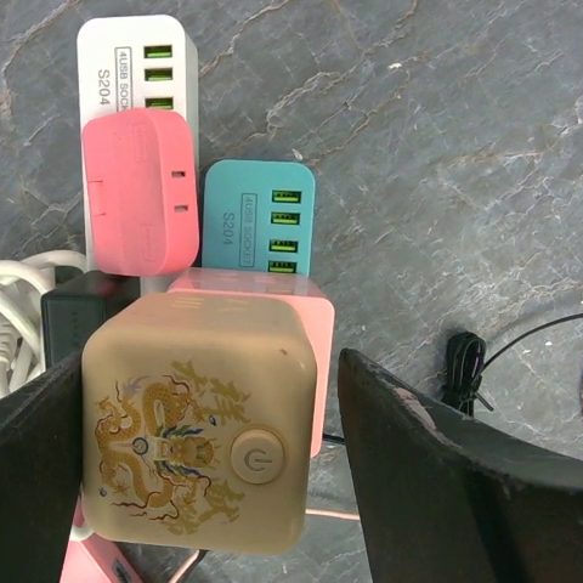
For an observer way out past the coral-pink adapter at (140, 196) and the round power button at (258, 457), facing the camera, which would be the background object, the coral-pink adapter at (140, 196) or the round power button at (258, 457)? the round power button
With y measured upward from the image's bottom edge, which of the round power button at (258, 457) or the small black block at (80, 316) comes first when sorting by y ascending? the round power button
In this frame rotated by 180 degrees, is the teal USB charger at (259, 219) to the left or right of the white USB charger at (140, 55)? left
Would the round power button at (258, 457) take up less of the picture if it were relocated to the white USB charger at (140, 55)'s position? yes
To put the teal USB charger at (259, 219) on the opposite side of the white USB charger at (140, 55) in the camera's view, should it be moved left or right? left
